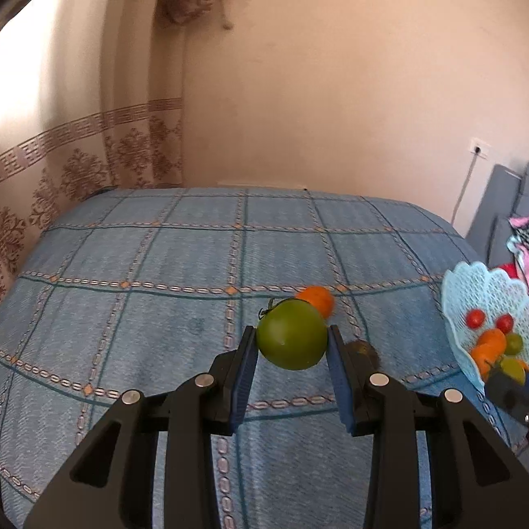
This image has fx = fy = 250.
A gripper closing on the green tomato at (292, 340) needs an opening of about 3 centimeters.
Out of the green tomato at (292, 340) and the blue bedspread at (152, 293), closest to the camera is the green tomato.
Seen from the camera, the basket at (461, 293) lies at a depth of 27 centimeters.
